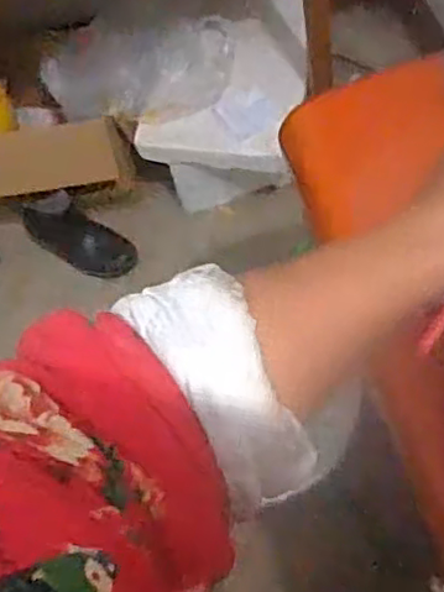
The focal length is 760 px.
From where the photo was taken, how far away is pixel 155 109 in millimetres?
1271

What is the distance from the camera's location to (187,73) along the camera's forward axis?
4.188 ft

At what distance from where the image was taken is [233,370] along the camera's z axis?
253mm

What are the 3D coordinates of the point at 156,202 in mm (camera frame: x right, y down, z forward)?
(-110, -168, 1367)

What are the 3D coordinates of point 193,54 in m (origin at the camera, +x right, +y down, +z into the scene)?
(-0.043, -0.404, 1.274)

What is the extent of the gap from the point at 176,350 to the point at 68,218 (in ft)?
3.644

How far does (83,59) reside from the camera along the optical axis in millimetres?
1265

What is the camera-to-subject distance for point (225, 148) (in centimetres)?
132.5

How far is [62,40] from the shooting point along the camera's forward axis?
4.122 ft

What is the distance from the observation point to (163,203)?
1.370 meters

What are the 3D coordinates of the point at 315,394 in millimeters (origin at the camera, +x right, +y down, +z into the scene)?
(37, 38, 293)

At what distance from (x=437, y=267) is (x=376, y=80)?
36.9 centimetres

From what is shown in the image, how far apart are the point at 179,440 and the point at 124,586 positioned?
4.9cm

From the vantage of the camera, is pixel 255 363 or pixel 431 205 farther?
pixel 431 205

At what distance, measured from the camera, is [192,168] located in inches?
52.49

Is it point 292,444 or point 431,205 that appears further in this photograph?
point 431,205

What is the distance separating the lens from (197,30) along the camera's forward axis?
4.154ft

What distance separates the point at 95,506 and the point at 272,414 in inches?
2.45

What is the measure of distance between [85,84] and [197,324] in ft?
3.587

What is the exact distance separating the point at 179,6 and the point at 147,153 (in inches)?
9.61
